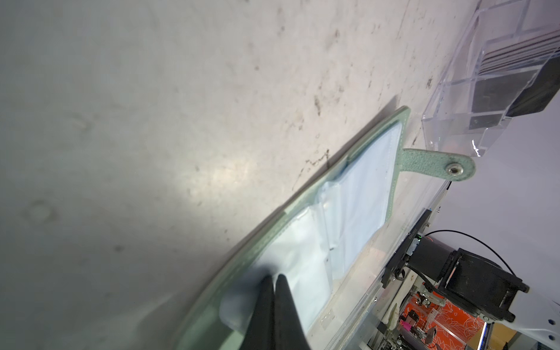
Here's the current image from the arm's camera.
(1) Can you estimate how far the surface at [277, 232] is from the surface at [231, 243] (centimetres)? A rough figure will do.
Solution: 2
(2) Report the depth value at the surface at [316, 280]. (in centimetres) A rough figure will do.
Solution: 12
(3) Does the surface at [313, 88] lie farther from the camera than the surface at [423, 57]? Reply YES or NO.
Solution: NO
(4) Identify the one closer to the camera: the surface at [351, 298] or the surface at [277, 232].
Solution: surface at [277, 232]
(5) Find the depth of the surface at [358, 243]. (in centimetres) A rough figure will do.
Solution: 15
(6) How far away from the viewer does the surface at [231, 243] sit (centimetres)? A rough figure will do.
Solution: 6
